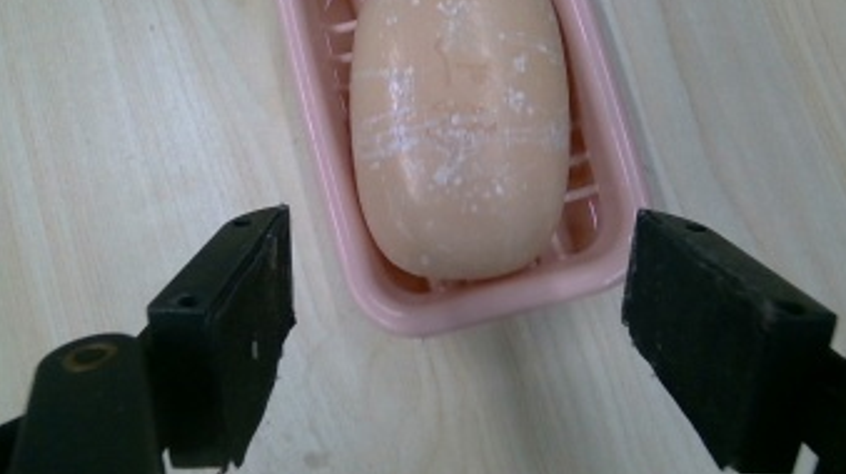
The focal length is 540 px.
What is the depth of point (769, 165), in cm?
17.4
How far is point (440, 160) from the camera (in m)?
0.14
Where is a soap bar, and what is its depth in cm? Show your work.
Position in the image: (457, 111)
Opposite edges: (349, 119), (568, 104)
Size in pixels = sqrt((568 - 349)**2 + (119 - 104)**2) = 220 px
Actual size ~ 5.7 cm
Depth = focal length * actual size / size in pixels = 540 * 5.7 / 220 = 14.0 cm
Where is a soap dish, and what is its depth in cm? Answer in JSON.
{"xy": [335, 165], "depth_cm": 15.0}
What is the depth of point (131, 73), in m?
0.19
